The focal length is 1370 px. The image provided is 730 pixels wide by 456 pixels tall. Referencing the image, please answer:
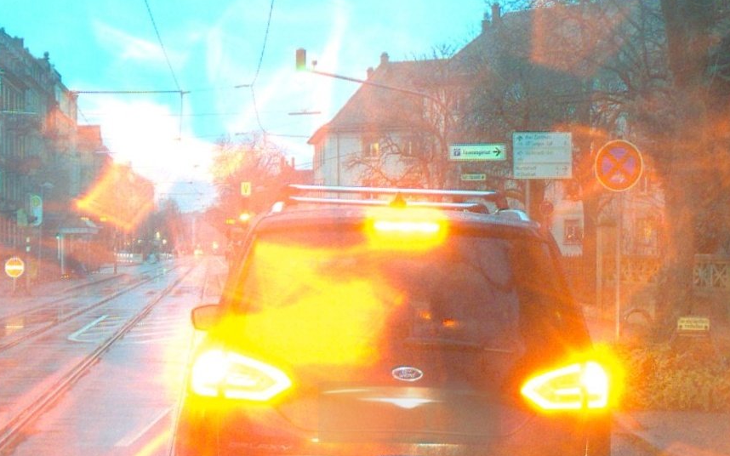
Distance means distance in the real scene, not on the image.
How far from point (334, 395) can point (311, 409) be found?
119 mm

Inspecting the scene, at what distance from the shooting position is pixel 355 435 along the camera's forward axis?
16.7 feet

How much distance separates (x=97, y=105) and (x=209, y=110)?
150 inches

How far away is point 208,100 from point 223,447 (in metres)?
42.9

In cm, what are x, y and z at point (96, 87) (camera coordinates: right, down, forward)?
(-916, -457, 4686)

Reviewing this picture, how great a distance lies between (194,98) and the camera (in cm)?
4768

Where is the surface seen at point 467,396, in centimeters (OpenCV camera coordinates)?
(39, 61, 517)

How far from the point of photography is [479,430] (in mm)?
5130

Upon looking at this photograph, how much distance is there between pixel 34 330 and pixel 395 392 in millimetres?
42967

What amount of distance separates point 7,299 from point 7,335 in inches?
46.4

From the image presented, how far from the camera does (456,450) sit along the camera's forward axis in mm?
5113

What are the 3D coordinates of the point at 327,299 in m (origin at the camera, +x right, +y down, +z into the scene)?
(-0.14, 0.26, 5.17)

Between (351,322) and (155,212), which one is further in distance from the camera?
(155,212)

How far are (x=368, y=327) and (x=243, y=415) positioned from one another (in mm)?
580

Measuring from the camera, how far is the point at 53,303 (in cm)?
4648

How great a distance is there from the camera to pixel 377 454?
5.13 meters

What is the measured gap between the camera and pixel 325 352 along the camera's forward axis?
5.20 metres

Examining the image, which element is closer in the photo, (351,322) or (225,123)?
(351,322)

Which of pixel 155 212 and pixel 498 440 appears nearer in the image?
pixel 498 440

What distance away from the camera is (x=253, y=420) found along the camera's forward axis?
5.17m

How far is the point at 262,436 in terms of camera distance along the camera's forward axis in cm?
514
